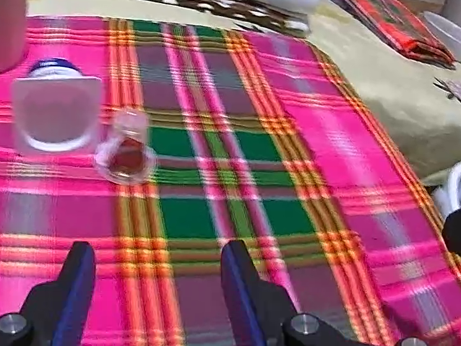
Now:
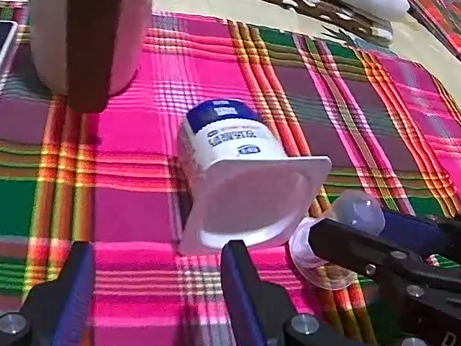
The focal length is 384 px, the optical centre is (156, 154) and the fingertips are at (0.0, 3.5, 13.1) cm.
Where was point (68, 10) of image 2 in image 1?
out of view
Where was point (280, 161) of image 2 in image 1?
[65, 80]
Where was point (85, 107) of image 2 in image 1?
out of view
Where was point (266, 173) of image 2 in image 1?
[56, 89]
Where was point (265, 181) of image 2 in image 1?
[53, 96]
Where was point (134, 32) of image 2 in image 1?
[9, 28]
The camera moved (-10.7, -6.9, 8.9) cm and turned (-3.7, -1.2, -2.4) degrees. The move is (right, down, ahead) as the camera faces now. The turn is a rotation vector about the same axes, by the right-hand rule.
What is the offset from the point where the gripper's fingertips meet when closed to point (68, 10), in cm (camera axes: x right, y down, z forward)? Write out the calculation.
Match in image 1: out of view, so can't triangulate
Estimated depth ≈ 15.4 cm
Right of the camera ≈ -3.8 cm
Down from the camera ≈ -6.2 cm
From the fingertips = (right, down, depth) - fingertips = (-3.8, -6.2, 15.4) - (0.0, 3.5, 13.1) = (-3.8, -9.7, 2.3) cm
Between the fingers? no
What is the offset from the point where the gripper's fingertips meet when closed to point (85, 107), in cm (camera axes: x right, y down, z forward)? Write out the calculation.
Match in image 1: out of view, so can't triangulate
Estimated depth ≈ 19.7 cm
Right of the camera = (x - centre x) * depth / focal length = (85 - 156) * 19.7 / 384 = -3.6 cm
Down from the camera = (y - centre y) * depth / focal length = (107 - 154) * 19.7 / 384 = -2.4 cm
From the fingertips = (right, down, depth) - fingertips = (-3.6, -2.4, 19.7) - (0.0, 3.5, 13.1) = (-3.6, -5.9, 6.6) cm
Between the fingers? no
